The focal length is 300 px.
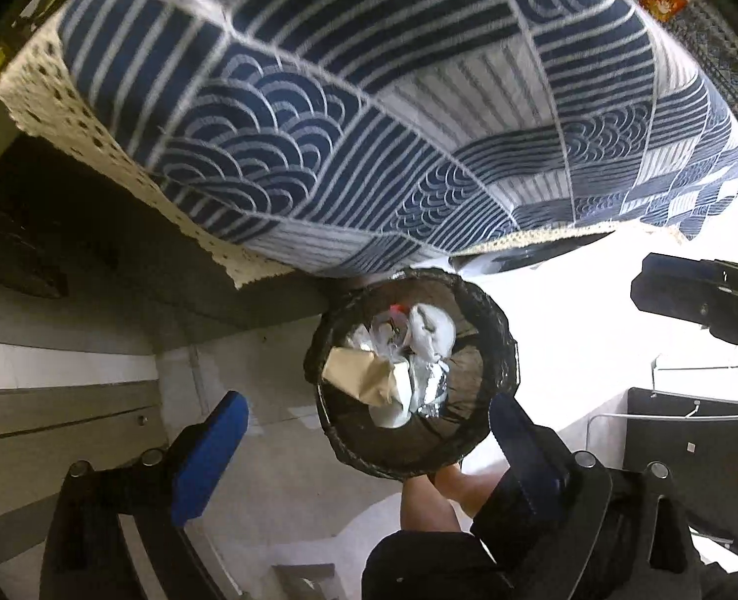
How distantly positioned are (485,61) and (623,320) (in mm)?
1352

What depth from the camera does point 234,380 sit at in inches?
31.07

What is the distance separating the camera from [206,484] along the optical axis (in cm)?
7.1

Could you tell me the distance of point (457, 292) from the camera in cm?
37.0

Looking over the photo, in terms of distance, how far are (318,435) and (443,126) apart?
823 mm

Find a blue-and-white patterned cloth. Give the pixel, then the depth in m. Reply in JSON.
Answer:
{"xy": [369, 129], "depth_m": 0.125}

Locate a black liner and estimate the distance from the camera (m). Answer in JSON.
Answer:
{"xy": [488, 326], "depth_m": 0.365}

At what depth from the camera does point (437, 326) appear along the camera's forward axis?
38.9cm

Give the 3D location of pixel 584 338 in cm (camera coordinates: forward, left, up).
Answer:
(93.1, -80.6, -13.5)

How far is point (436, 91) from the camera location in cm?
10.8

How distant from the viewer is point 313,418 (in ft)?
2.615

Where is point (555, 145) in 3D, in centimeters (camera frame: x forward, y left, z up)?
(15.0, -11.9, 10.0)

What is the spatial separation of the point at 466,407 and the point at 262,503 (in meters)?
0.741

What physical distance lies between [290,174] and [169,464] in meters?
0.116

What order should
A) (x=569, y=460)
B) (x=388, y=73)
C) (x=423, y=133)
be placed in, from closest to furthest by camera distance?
(x=569, y=460) < (x=388, y=73) < (x=423, y=133)

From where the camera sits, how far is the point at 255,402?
0.787 meters

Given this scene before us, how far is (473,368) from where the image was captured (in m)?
0.392

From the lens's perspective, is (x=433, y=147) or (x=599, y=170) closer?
(x=433, y=147)

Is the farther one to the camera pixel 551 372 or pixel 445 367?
pixel 551 372

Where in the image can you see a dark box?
(691, 440)
